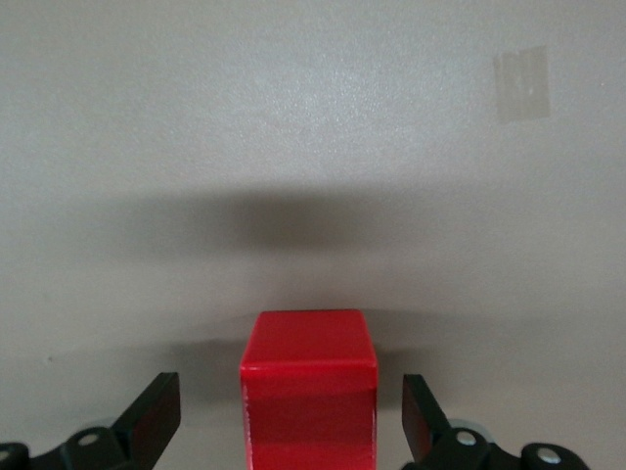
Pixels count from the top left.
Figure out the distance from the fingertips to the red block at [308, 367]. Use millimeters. It measures 42 mm.
